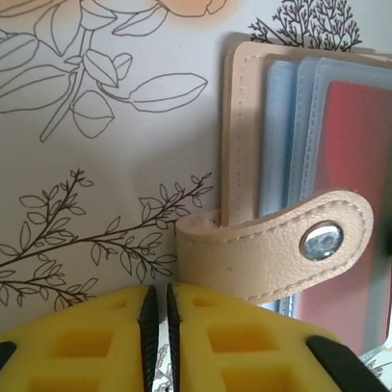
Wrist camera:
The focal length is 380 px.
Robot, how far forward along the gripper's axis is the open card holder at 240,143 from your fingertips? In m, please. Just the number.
0.018

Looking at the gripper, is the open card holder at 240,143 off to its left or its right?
right

